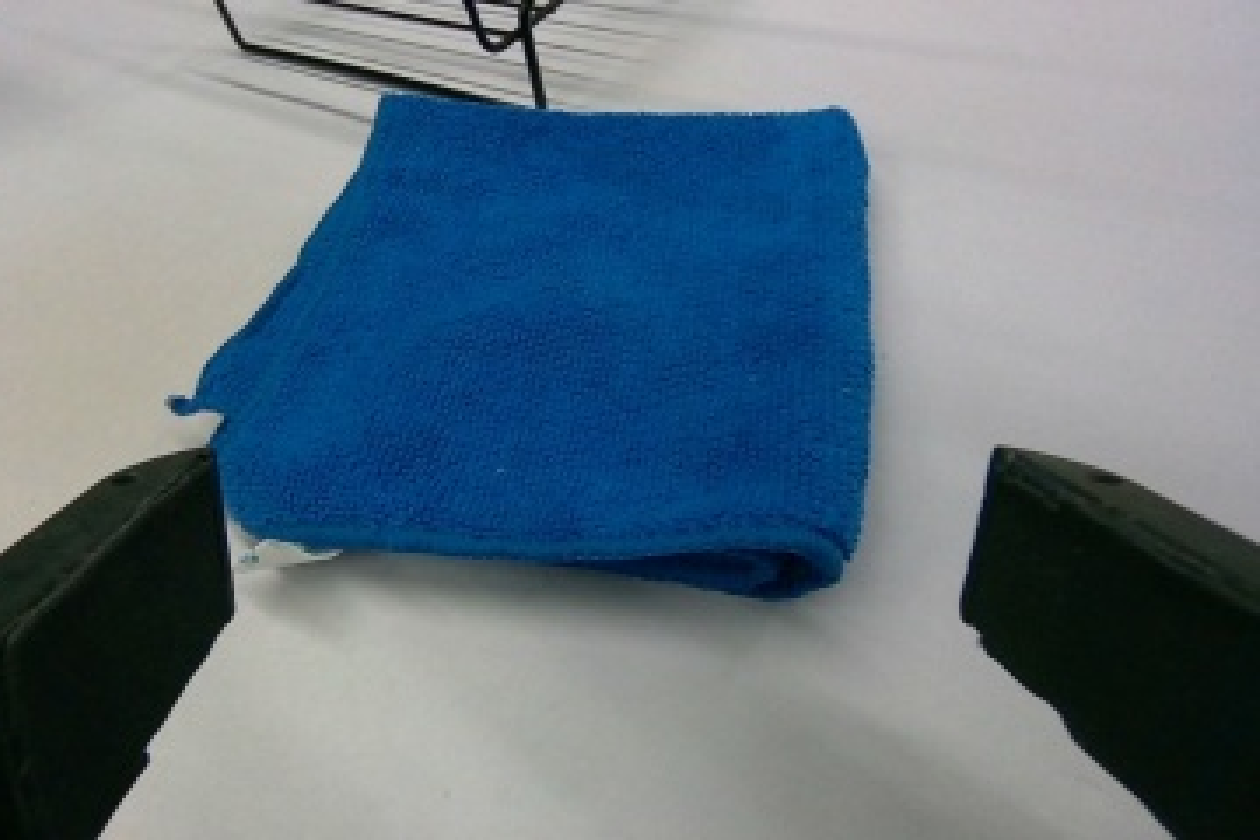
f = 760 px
Question: Measure the width of the blue towel from the image.
(a) 16cm (b) 10cm
Answer: a

Question: If I'm looking through this camera, how far away is the blue towel?
(a) 11cm (b) 4cm (c) 18cm (d) 6cm
Answer: c

